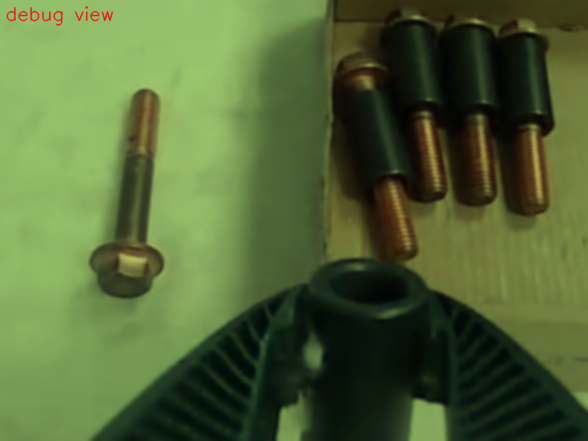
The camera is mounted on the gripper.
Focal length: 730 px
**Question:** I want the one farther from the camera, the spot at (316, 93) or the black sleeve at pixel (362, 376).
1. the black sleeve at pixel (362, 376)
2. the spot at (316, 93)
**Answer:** 2

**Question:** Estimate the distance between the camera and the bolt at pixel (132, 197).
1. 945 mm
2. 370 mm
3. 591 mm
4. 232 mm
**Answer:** 4

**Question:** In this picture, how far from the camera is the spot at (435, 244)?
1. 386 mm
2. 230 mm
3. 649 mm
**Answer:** 2

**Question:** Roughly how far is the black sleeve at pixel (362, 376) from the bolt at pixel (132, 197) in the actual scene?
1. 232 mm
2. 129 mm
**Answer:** 2

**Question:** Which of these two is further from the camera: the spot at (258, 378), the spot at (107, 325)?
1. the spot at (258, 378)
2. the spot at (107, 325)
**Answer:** 2

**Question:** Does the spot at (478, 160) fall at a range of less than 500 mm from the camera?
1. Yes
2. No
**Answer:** 1

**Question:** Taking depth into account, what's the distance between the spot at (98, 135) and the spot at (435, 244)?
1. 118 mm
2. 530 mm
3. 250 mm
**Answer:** 1

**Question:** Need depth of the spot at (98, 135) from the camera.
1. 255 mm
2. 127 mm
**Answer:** 1

